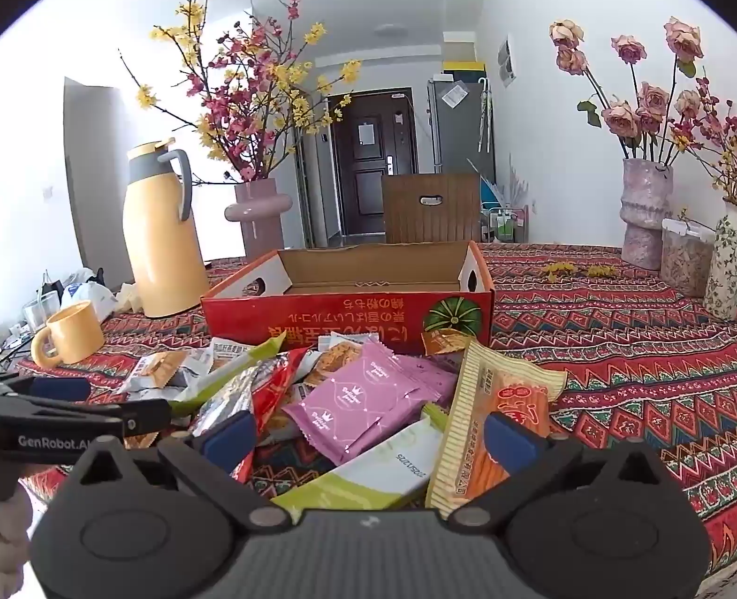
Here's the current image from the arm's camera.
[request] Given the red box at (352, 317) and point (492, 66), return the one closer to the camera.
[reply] red box at (352, 317)
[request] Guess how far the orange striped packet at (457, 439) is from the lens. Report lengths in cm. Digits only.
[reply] 19.3
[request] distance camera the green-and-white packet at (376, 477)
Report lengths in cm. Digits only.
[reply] 18.5
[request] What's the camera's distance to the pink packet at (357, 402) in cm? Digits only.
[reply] 23.7
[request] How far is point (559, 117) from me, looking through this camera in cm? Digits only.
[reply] 128.1
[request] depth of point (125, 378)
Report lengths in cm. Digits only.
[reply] 35.4
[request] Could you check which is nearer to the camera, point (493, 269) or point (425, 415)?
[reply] point (425, 415)
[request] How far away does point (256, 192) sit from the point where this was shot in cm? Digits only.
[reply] 67.8
